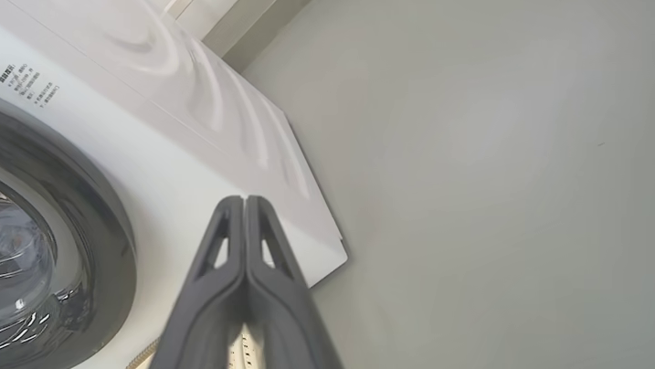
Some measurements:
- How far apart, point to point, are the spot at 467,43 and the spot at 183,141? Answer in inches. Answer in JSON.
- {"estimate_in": 20.1}
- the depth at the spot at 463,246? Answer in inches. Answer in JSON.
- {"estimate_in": 23.2}
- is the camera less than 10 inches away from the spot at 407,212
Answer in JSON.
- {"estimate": false}
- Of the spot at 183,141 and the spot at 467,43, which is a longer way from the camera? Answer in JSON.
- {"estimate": "spot at 467,43"}
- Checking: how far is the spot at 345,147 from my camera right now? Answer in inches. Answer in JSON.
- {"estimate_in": 32.4}
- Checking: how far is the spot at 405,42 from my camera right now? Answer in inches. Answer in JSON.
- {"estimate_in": 34.3}
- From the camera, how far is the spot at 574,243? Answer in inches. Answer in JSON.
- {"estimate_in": 20.3}
